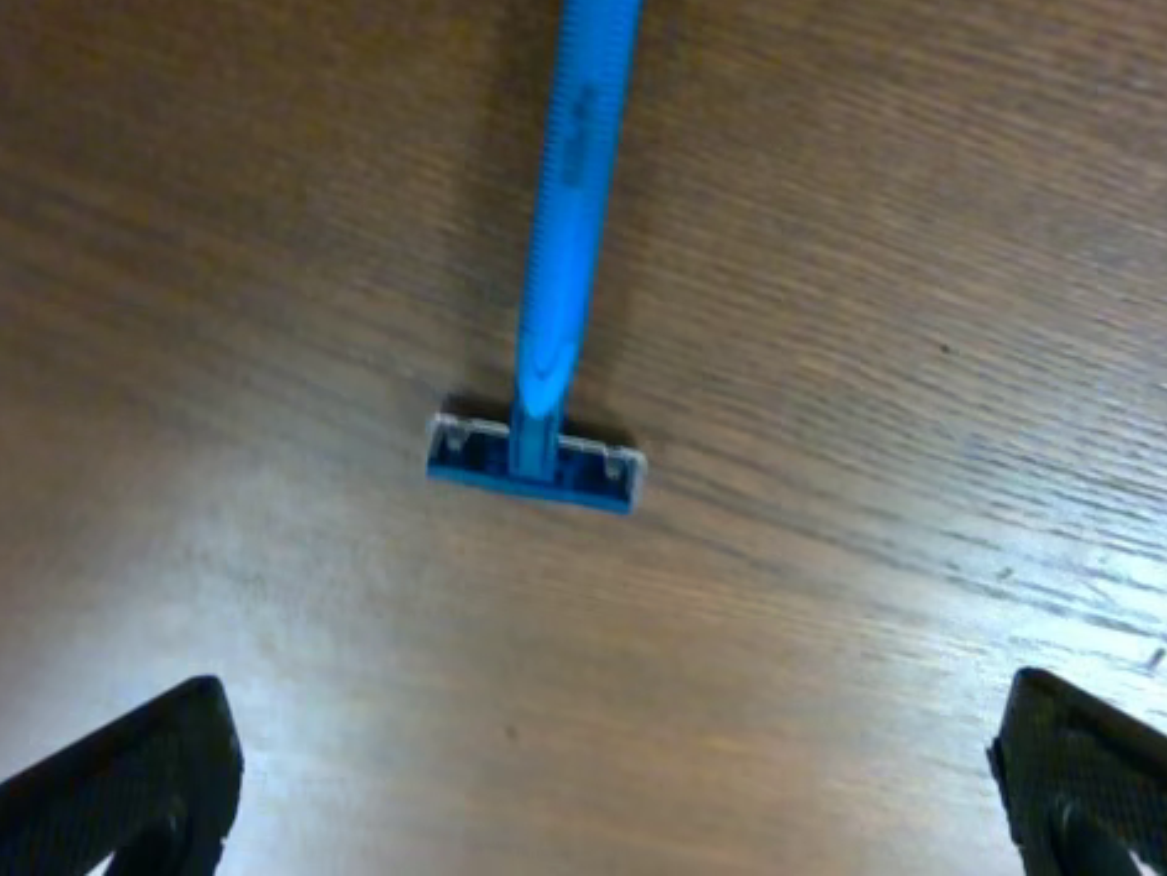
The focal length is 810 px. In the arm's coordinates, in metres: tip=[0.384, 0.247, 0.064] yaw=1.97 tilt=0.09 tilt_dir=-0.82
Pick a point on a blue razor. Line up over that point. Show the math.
Blue razor: at (520, 459)
Where the gripper would land: (650, 432)
Offset right in the picture ≈ -0.022 m
Offset up in the picture ≈ 0.001 m
Picture right, in the arm's axes = (cos(yaw), sin(yaw)) = (cos(1.97), sin(1.97)) = (-0.389, 0.921)
Picture up, in the arm's axes = (-sin(yaw), cos(yaw)) = (-0.921, -0.389)
Move = offset right * picture right + offset up * picture up = -0.022 * (-0.389, 0.921) + 0.001 * (-0.921, -0.389) = (0.008, -0.021) m
Target = tip + move = (0.384, 0.247) + (0.008, -0.021) = (0.392, 0.226) m
Distance to move = sqrt(0.008^2 + (-0.021)^2) = 0.022 m
Already lined up (within 0.02 m)? 0.022 >= 0.02, so no
